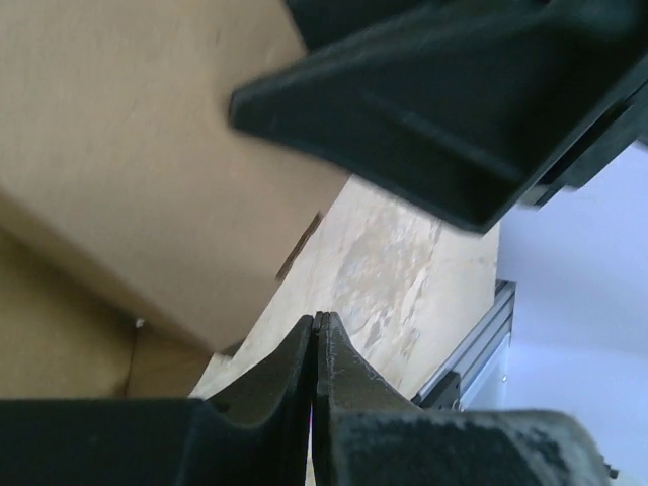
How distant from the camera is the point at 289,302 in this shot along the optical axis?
0.771 ft

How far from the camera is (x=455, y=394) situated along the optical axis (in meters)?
0.436

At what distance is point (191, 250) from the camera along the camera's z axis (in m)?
0.121

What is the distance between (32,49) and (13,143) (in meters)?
0.019

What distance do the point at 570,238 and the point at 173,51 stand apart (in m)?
0.530

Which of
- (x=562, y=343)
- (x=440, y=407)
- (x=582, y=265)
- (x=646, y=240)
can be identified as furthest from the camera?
(x=562, y=343)

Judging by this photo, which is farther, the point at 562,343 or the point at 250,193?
the point at 562,343

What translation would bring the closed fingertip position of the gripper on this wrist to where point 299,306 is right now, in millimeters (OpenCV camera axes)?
(-12, 9, 93)

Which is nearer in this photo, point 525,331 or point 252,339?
point 252,339

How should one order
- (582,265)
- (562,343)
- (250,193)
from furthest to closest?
(562,343) > (582,265) > (250,193)

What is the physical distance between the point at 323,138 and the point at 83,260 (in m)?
0.069

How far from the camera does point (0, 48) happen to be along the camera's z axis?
8.3 cm

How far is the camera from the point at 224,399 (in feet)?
0.251

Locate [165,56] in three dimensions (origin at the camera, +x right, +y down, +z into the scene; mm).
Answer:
(-38, -45, 107)

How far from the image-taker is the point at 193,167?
117 millimetres

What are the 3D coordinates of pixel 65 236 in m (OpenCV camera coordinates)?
(-0.056, -0.001, 0.097)

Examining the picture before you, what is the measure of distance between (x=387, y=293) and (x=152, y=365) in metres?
0.196

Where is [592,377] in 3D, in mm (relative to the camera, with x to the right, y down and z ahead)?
(350, 175, 544)

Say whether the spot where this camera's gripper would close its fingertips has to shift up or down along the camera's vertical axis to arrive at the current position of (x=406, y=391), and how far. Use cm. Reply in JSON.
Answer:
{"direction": "down", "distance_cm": 10.3}

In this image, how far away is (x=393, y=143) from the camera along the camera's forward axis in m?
0.123

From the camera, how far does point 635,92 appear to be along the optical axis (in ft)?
0.303

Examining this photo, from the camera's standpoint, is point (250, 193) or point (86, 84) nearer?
point (86, 84)

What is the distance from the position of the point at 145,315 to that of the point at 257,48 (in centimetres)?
8.3

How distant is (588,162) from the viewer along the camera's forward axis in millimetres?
116

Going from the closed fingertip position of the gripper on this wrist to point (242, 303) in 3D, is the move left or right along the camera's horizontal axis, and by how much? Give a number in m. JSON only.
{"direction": "left", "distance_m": 0.024}

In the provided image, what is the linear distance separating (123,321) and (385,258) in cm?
19.0

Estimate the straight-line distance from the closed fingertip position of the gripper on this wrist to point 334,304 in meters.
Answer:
0.121
